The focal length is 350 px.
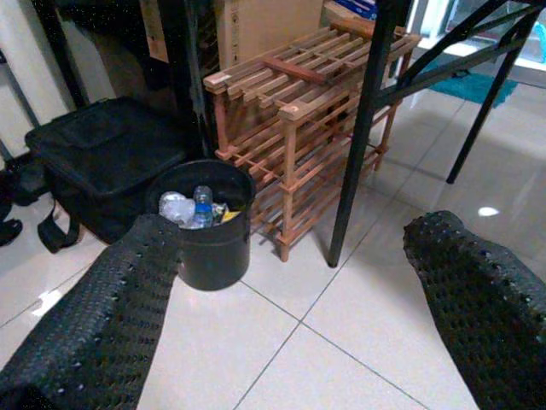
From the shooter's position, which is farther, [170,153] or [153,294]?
[170,153]

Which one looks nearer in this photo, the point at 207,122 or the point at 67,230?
the point at 207,122

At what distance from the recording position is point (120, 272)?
0.068 metres

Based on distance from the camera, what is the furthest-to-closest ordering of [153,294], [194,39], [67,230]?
[67,230]
[194,39]
[153,294]

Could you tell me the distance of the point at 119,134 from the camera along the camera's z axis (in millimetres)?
1009

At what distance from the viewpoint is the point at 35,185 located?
1.112m

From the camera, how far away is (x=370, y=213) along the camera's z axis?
1.083 m

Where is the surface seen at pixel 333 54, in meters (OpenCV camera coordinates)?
(0.147, -0.359, 0.846)

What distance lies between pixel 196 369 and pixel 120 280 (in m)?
0.769

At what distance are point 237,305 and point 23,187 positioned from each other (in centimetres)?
80.4

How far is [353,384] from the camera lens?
2.346 feet

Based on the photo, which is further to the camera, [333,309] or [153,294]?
[333,309]

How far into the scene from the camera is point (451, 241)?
0.082 meters

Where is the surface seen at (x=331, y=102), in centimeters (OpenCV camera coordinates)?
(11.7, -19.9, 70.5)

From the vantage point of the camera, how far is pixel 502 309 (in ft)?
0.212

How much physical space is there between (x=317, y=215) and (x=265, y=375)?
441 millimetres

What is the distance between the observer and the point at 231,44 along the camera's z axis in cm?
79.5

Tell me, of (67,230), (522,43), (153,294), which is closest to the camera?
(153,294)

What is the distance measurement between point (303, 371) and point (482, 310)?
74.7 centimetres

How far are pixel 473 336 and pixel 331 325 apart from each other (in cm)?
79.0

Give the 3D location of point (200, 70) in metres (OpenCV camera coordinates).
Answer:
(-0.155, -0.278, 0.737)

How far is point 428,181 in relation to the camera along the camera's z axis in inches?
47.40

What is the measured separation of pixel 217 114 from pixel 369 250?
0.550 m
